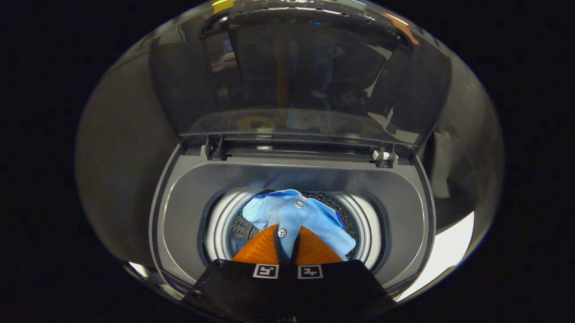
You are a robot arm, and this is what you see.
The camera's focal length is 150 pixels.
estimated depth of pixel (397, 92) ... 0.116 m
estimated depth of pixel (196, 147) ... 0.205 m
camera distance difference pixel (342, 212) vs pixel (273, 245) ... 0.108 m
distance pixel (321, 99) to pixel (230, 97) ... 0.103 m
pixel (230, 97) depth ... 0.147 m
